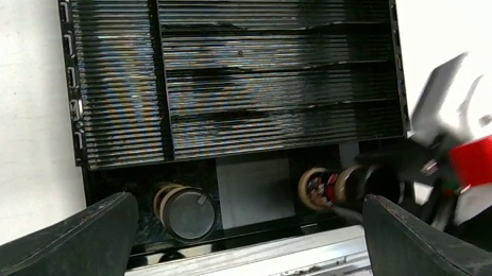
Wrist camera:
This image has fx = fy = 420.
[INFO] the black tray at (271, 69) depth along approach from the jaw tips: 268 millimetres
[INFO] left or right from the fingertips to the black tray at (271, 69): right
